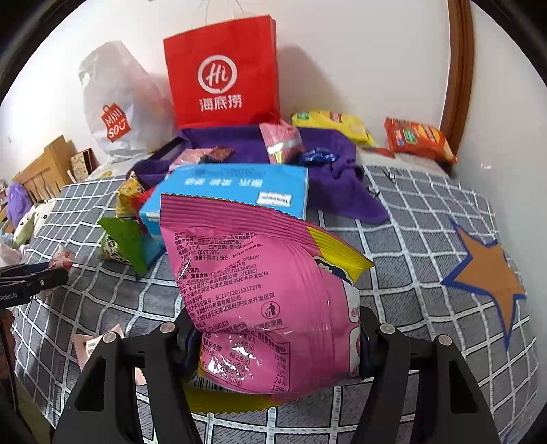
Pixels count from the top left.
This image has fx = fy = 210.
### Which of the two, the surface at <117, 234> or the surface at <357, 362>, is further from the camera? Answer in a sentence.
The more distant is the surface at <117, 234>.

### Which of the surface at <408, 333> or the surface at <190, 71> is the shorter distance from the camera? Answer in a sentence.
The surface at <408, 333> is nearer the lens.

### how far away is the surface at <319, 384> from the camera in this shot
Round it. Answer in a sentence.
It's roughly 0.06 m from the lens.

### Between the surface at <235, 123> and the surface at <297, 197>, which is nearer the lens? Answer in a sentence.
Pretty sure it's the surface at <297, 197>.

